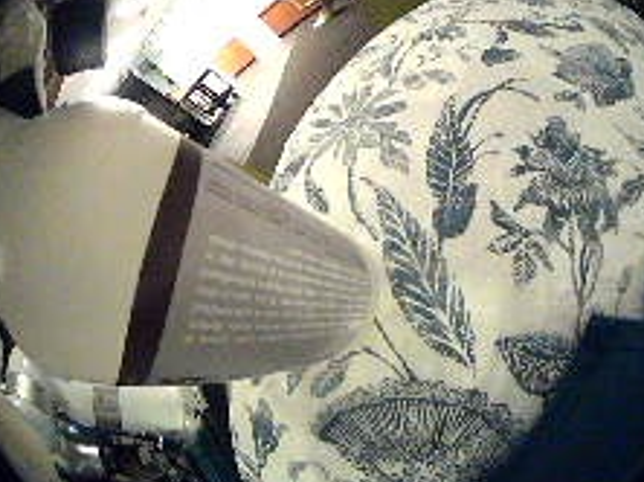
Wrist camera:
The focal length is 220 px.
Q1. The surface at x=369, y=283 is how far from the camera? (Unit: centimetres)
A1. It's roughly 10.8 centimetres from the lens.

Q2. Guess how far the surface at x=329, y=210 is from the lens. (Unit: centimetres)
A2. It's 16.6 centimetres away.

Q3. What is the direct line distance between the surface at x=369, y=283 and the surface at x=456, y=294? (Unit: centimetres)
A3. Around 4.5 centimetres.

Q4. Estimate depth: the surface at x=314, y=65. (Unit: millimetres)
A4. The surface at x=314, y=65 sits about 2219 millimetres away.

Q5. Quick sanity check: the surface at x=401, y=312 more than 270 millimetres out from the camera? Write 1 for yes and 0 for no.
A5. 0

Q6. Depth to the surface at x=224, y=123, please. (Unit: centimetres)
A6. Estimated at 308.2 centimetres.

